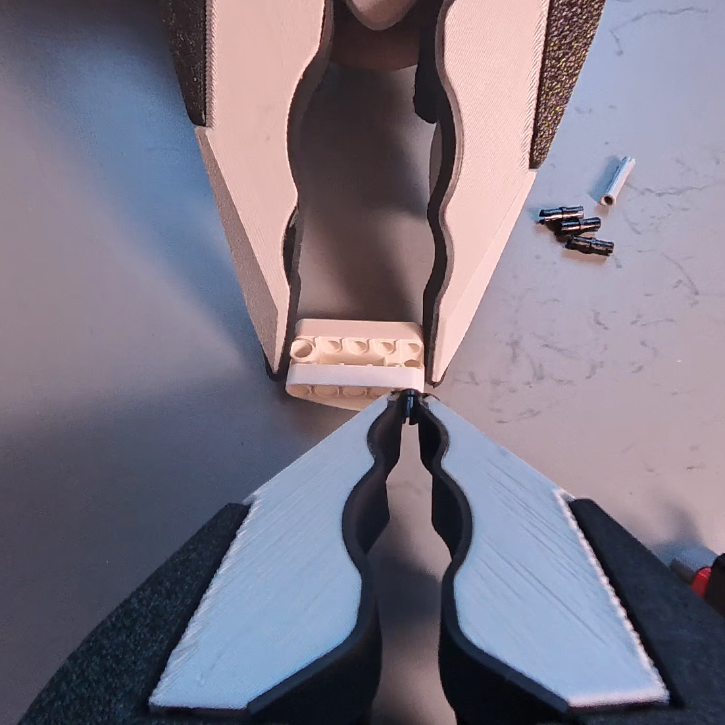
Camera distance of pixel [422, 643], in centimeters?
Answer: 13.6 cm
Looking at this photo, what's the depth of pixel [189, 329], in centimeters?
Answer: 17.7 cm
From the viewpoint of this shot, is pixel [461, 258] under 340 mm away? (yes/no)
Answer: Yes
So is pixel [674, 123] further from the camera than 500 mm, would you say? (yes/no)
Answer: No
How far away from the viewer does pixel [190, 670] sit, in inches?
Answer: 2.5 in
